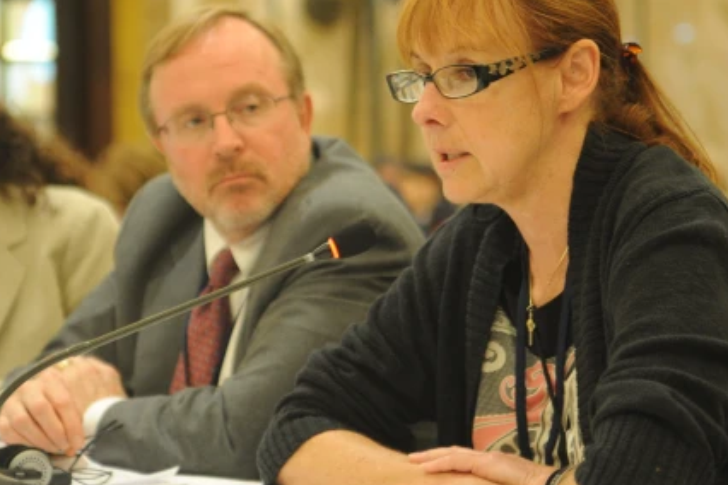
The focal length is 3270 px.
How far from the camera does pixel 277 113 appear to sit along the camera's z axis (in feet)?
17.9

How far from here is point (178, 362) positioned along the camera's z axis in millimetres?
5497

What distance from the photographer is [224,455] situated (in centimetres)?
462

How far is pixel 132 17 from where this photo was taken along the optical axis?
17.4 metres

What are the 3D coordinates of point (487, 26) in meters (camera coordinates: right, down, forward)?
(0.15, -0.25, 3.85)

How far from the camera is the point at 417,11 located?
3972mm

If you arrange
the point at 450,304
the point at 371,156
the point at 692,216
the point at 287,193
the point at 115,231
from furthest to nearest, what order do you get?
the point at 371,156, the point at 115,231, the point at 287,193, the point at 450,304, the point at 692,216

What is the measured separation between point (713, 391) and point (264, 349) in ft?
5.55

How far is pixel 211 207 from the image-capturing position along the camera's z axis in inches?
211

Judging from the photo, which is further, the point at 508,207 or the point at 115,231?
the point at 115,231

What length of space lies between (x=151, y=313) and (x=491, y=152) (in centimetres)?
185

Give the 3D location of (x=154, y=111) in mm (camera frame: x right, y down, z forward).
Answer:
(-362, -226, 5639)

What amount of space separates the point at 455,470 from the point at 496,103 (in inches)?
18.2

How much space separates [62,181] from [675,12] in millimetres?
10406

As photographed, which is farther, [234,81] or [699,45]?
[699,45]

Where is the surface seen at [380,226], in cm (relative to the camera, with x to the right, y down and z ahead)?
(3, -3, 516)

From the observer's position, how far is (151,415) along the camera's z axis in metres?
4.74

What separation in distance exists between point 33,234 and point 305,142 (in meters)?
1.50

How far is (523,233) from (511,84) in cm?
28

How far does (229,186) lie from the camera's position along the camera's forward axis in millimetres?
5303

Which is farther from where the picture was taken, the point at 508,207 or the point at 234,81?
the point at 234,81

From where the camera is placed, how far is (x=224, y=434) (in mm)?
4636

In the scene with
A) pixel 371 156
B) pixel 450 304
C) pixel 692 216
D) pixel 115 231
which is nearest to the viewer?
pixel 692 216
